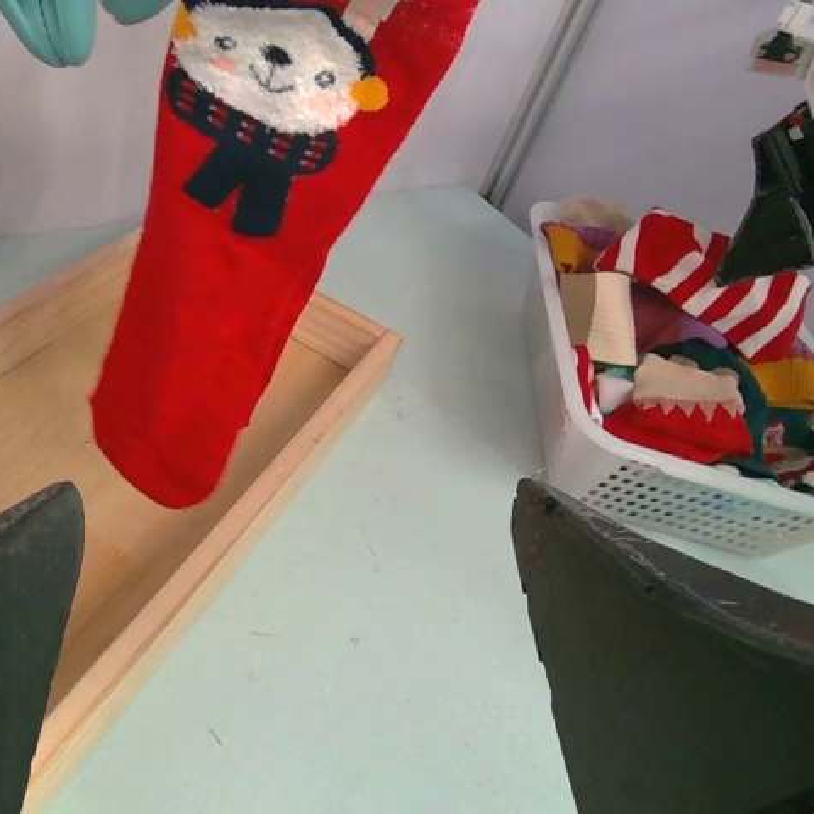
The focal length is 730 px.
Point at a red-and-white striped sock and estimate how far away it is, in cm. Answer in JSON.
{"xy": [669, 253], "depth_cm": 58.7}
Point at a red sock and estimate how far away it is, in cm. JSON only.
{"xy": [263, 173], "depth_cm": 23.1}
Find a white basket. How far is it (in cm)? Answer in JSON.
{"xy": [658, 492], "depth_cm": 52.4}
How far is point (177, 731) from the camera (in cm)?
38.6
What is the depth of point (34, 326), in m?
0.527
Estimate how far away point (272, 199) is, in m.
0.236
